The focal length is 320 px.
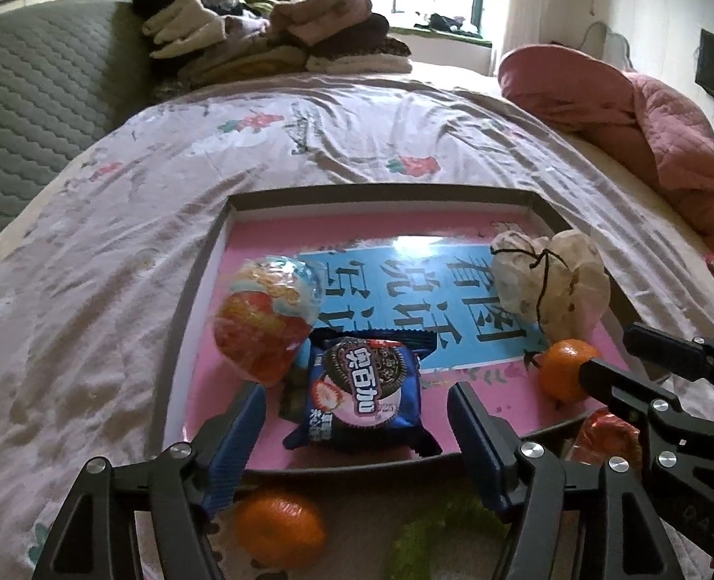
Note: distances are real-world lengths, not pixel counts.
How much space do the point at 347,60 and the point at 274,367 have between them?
1.118 metres

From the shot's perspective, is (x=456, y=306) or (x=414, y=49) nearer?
(x=456, y=306)

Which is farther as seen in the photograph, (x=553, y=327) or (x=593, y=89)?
(x=593, y=89)

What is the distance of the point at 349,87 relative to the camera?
2.076 feet

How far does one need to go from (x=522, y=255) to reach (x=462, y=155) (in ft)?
0.859

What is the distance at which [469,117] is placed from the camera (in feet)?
1.681

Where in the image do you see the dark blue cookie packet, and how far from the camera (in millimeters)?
(364, 392), 136 millimeters

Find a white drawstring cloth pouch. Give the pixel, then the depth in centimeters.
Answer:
[554, 280], 17.3 centimeters

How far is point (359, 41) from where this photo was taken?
2.850ft

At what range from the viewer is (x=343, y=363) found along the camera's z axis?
0.485 feet

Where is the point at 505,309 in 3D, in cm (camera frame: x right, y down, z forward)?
(10.1, 1.2, 20.0)

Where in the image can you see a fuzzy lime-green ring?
(416,558)

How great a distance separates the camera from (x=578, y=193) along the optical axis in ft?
1.166

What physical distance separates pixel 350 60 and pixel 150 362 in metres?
1.115

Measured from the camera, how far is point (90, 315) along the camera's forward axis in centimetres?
18.9

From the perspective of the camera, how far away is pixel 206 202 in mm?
294

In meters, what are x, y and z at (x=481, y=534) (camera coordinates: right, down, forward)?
(0.056, 0.109, 0.103)

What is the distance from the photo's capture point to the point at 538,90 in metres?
0.592

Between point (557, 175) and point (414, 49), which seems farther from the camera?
point (414, 49)

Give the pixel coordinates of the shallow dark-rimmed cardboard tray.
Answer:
[195, 305]

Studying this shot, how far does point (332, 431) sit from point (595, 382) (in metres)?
0.123
